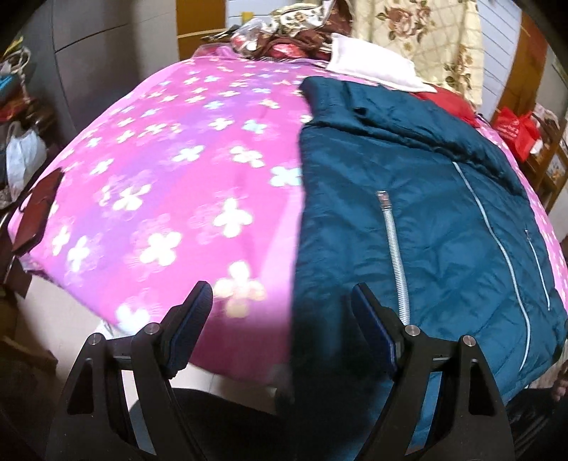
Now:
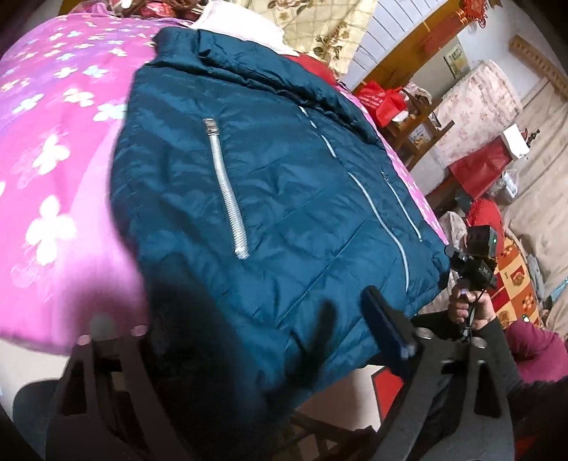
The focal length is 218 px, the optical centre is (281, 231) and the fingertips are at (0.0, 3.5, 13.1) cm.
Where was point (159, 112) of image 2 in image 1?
[337, 186]
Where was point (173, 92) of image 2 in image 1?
[344, 160]
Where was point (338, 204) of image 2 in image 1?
[485, 283]
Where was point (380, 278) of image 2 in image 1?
[502, 358]
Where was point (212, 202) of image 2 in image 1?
[387, 287]
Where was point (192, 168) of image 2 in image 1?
[370, 250]
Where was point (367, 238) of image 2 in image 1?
[502, 318]
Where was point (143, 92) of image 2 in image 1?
[317, 162]
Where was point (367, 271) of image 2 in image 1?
[494, 353]
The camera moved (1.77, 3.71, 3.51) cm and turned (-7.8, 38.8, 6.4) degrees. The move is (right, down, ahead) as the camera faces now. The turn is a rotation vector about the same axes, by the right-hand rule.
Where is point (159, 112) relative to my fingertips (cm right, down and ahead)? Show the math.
Same point in image 1: (337, 186)
Lens distortion: too large to triangulate
Depth ≈ 15.2 cm
Right of the camera ≈ -10.9 cm
Down from the camera ≈ -10.7 cm
Offset = (right, down, depth) - fingertips = (-10.9, -10.7, 15.2) - (0.0, 3.5, 13.1) = (-10.9, -14.2, 2.1) cm
Would closing now pinch that exact spot? no
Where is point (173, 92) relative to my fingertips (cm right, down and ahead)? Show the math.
Same point in image 1: (344, 160)
Lens distortion: too large to triangulate
Depth ≈ 17.6 cm
Right of the camera ≈ -11.4 cm
Down from the camera ≈ -14.9 cm
Offset = (right, down, depth) - fingertips = (-11.4, -14.9, 17.6) - (0.0, 3.5, 13.1) = (-11.4, -18.4, 4.5) cm
Would closing now pinch that exact spot? no
